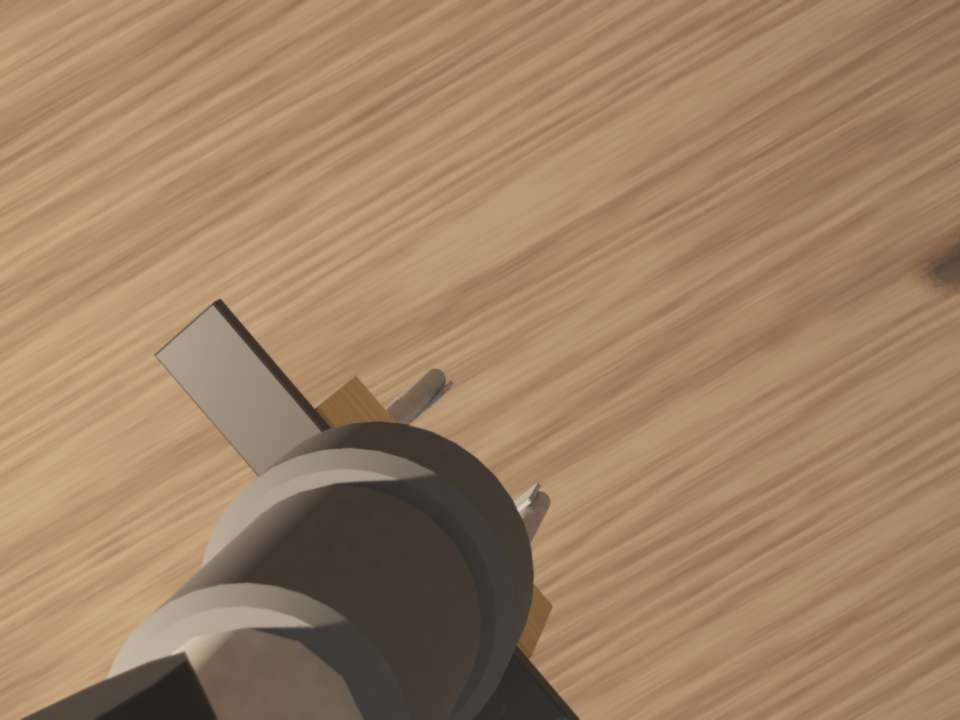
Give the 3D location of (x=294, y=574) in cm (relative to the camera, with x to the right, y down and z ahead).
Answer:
(-3.1, 3.5, 32.7)

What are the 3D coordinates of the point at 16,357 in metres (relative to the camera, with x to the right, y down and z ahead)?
(-0.179, -0.001, 0.770)

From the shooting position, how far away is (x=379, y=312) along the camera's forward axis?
76.7cm

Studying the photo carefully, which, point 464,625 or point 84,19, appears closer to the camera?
point 464,625

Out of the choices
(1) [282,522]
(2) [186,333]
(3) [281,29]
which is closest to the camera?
(1) [282,522]

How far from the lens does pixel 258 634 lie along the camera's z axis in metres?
0.316

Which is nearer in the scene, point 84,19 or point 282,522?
point 282,522

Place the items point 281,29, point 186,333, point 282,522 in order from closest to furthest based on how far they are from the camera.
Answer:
point 282,522
point 186,333
point 281,29

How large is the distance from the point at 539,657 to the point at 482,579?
38.9cm

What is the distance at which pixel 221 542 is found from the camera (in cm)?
39.7

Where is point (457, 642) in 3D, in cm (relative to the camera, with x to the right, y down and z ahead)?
(-0.4, 5.1, 36.2)

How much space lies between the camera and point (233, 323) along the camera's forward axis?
0.424 metres

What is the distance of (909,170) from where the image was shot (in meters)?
0.762

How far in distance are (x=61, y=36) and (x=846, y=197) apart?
30.8cm

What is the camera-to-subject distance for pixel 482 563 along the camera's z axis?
1.273 ft

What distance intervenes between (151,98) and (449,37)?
117 millimetres

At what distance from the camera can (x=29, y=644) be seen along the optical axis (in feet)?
2.536

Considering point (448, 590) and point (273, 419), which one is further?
point (273, 419)

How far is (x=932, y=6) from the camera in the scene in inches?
29.91

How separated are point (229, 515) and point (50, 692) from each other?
1.333 feet

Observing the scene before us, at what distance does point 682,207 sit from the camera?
76.4cm

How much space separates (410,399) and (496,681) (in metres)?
0.115

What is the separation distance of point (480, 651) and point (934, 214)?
1.395ft
